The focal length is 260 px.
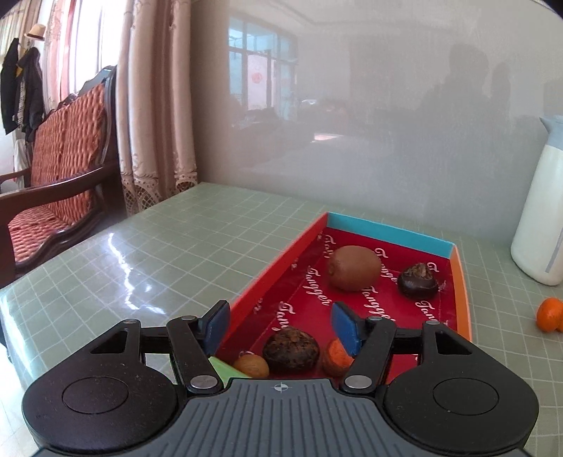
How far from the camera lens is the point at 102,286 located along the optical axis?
259mm

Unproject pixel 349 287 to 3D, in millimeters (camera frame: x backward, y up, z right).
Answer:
(-259, -45, 69)

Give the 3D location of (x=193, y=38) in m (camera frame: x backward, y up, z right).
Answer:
(-0.498, 0.531, -0.228)

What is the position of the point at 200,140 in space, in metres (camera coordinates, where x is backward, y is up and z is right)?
(-0.621, 0.265, -0.209)

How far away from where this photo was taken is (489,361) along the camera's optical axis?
2.20 inches

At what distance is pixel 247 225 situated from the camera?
41.1cm

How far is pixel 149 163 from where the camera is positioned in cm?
55.4

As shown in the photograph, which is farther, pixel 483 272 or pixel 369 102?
pixel 369 102

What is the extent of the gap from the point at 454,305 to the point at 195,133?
0.66 metres

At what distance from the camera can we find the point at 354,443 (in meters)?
0.04

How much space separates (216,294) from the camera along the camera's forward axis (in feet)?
0.87

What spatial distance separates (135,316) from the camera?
227 mm

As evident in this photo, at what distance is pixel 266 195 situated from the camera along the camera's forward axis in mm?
532

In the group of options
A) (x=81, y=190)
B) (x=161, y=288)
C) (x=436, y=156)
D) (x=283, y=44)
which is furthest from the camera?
(x=81, y=190)

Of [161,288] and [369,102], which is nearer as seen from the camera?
[161,288]

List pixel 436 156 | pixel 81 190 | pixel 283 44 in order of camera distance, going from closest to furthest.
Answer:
pixel 436 156 → pixel 283 44 → pixel 81 190

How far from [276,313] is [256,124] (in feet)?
1.45

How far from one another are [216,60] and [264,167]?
0.984 feet

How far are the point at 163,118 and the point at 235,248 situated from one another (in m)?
0.43

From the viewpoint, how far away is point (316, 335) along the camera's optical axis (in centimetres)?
22.0

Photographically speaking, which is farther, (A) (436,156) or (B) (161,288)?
(A) (436,156)

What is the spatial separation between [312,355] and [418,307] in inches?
5.63

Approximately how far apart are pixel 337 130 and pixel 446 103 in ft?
0.71
